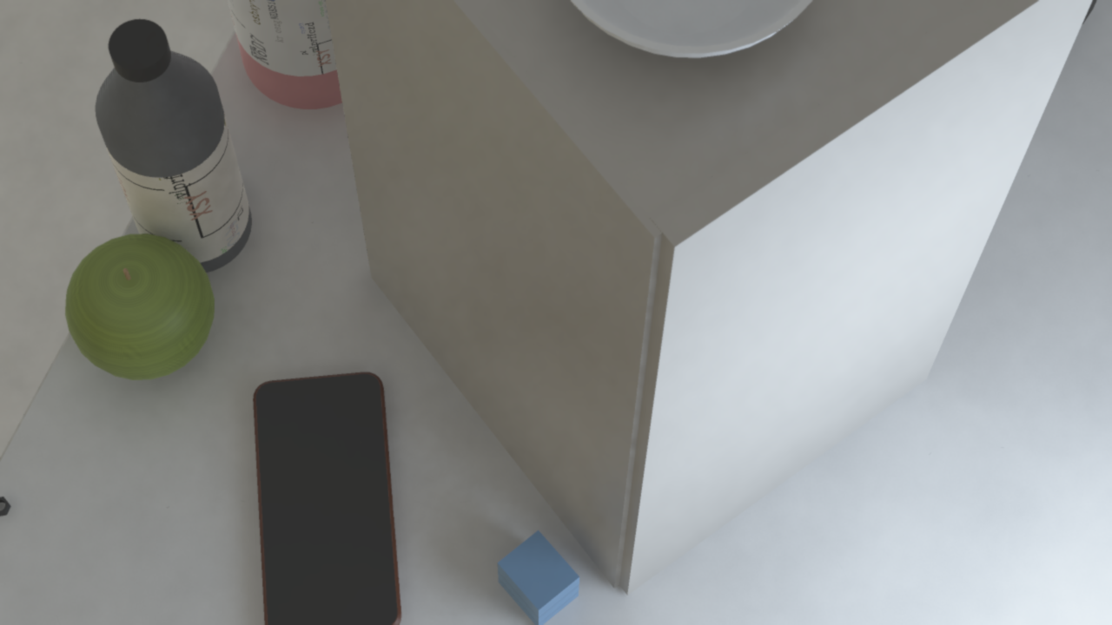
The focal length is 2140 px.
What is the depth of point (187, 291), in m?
1.188
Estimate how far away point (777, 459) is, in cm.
116.0
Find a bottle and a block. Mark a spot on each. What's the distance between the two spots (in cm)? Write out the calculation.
Bottle: at (172, 146), depth: about 113.0 cm
Block: at (538, 579), depth: about 115.2 cm
Difference across the image: about 30.1 cm
Depth difference = 115.2 - 113.0 = 2.2 cm
Total distance = sqrt(difference across the image^2 + depth difference^2) = sqrt(30.1^2 + 2.2^2) = 30.2 cm
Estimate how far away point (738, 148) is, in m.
0.800
